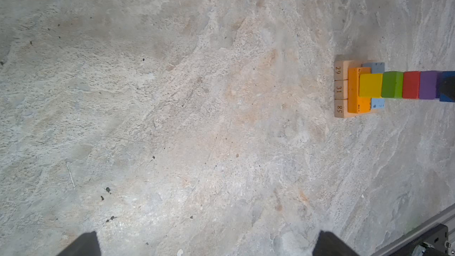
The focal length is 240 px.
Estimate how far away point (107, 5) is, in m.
0.216
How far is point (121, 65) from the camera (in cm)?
22.3
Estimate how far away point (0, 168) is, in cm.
19.0
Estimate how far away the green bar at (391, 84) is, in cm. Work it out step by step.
Physical size ≈ 3.2 cm
Edge pixels: (391, 97), (393, 71)
Size in the image = √((393 − 391)² + (97 − 71)²) = 26 px
Depth = focal length × physical size ÷ size in the image = 240 × 3.2 ÷ 26 = 29.5 cm
